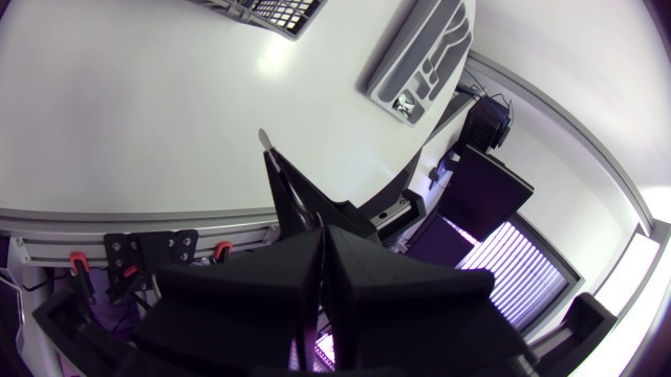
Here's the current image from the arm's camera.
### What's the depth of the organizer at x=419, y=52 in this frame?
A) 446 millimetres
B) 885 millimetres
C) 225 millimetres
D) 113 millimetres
A) 446 millimetres

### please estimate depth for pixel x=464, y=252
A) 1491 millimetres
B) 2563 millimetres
A) 1491 millimetres

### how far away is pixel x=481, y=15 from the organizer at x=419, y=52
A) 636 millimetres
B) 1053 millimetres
A) 636 millimetres

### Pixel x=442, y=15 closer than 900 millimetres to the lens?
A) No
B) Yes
B) Yes

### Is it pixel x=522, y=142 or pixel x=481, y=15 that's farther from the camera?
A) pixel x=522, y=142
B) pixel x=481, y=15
A) pixel x=522, y=142

